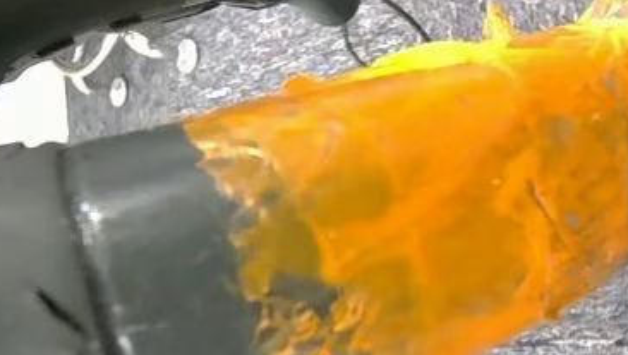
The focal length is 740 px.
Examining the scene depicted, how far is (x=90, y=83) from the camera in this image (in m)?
1.234

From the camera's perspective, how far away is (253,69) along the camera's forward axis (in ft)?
3.172

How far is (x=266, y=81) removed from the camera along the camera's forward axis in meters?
0.946

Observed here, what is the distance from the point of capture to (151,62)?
1.119 m

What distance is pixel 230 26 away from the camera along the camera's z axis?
1000 mm

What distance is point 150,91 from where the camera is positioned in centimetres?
112.1

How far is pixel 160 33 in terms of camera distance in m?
1.108

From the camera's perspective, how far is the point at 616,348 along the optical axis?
2.027 feet
